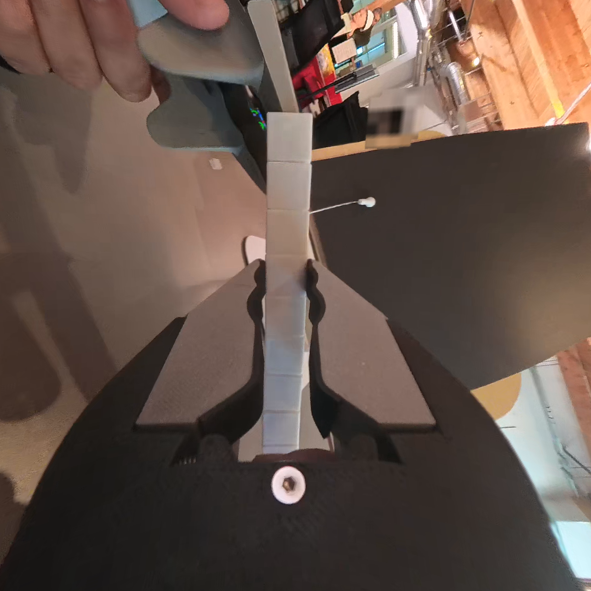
(1) Of the point at column 361, row 550 and the pale grey finger-like strip at column 273, row 52, which sits deeper in the scene?
Solution: the pale grey finger-like strip at column 273, row 52
(2) Find the distance between the white bead at column 370, row 202 and the camera.
Solution: approximately 11.8 inches
(3) distance from camera to the point at column 273, row 399?
Solution: approximately 6.0 inches
(4) Tell me the distance between the camera and the single white segmented bar at column 289, row 185.
Solution: approximately 5.0 inches
(5) Kindly provide the distance between the white bead at column 370, row 202 and the point at column 220, row 393.
Solution: approximately 11.0 inches
(6) Which of the point at column 348, row 336 or the grey-blue handle at column 197, row 45 is the shorter distance from the camera?
Solution: the point at column 348, row 336
(7) From this vantage point, how far off is the point at column 241, row 134?
Solution: approximately 6.4 inches
